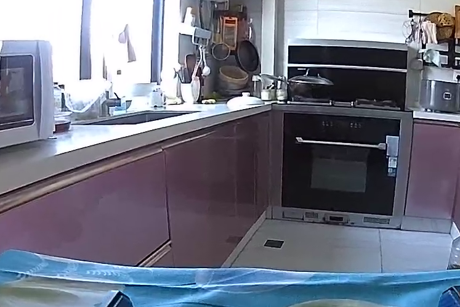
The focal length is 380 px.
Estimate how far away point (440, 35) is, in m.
2.55
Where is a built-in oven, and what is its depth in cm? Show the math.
Pixel: (343, 158)
Edges: (280, 160), (407, 170)
Apparent span = √((407 - 280)² + (170 - 160)²) = 127 px
Real span ≈ 83.4 cm
Depth = focal length · real span / apparent span = 380 · 83.4 / 127 = 249.5 cm
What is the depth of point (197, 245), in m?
1.49
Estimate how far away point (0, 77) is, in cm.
64.5
